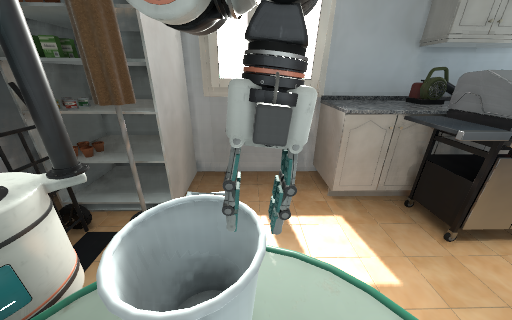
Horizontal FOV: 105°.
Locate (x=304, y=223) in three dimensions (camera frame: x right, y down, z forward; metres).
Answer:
(0.412, 0.540, 1.691)

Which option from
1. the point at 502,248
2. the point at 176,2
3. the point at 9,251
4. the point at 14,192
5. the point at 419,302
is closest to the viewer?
the point at 176,2

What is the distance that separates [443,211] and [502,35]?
1673 millimetres

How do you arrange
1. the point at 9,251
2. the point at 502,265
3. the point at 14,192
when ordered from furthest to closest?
the point at 502,265
the point at 14,192
the point at 9,251

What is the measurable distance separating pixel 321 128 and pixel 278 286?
6.631 ft

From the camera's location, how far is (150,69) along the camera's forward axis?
1.368m

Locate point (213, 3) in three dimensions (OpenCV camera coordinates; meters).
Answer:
(-0.039, -0.144, 0.183)

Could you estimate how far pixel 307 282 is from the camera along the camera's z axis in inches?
18.92

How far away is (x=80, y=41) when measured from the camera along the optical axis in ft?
3.574

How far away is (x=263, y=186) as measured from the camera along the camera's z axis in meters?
2.244

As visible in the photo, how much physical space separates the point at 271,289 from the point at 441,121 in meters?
1.696

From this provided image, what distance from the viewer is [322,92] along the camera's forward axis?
2218mm

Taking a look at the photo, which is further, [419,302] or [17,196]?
[419,302]

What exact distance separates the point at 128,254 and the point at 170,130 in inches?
61.30

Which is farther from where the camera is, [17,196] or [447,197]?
[447,197]

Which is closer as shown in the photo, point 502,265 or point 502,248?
point 502,265

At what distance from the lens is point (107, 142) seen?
2055 mm

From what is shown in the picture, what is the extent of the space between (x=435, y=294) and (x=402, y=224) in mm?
622

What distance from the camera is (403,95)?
2262 millimetres

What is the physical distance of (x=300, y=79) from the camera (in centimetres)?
18.6

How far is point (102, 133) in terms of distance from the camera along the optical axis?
7.353ft

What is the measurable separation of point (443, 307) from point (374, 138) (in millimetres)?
1202

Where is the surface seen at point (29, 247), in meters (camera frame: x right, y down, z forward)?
(-0.500, 0.193, 0.440)
